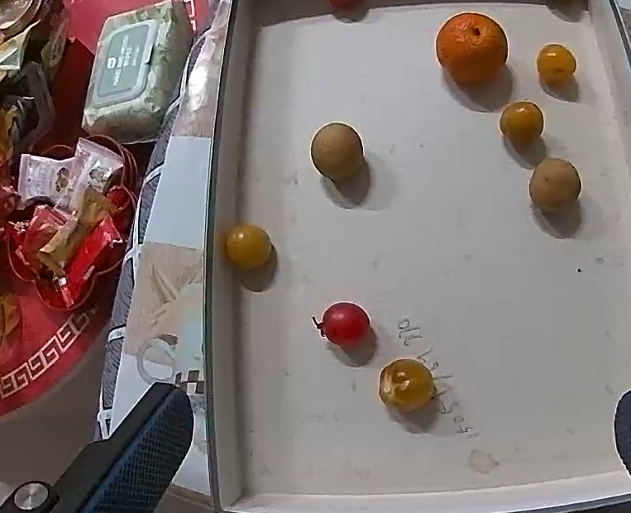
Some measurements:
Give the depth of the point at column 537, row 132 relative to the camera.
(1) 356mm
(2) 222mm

2

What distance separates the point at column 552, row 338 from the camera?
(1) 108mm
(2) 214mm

2

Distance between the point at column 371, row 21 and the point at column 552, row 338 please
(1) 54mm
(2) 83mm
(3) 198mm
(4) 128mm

3

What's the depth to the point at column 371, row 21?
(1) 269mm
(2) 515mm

1

